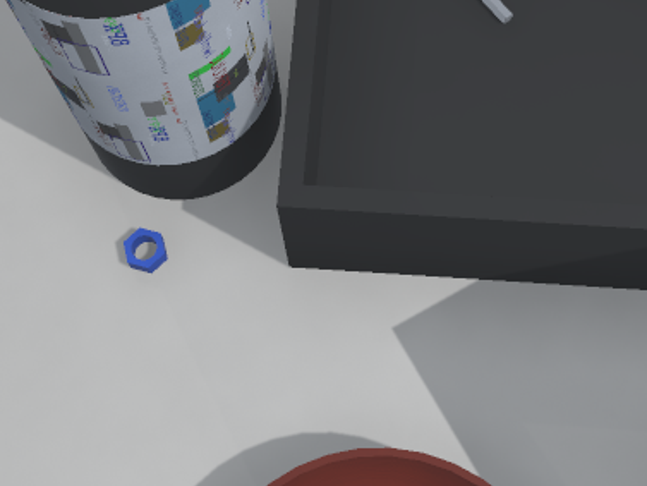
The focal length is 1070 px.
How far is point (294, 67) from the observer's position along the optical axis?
403mm

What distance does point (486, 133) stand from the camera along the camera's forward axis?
470 millimetres

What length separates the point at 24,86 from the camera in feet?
1.599

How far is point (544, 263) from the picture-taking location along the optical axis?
0.425 metres

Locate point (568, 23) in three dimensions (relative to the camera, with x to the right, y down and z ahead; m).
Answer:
(0.111, -0.100, 0.486)

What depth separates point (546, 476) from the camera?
0.426m

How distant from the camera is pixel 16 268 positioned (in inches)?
18.12

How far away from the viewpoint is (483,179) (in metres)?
0.463

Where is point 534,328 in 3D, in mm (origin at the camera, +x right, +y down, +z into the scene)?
(87, 35, 445)

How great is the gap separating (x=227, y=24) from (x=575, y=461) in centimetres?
21.9

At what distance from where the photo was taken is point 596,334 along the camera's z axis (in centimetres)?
44.4

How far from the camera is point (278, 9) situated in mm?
496

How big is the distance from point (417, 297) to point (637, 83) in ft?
0.456

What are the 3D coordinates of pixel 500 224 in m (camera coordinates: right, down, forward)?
(0.063, -0.007, 0.385)
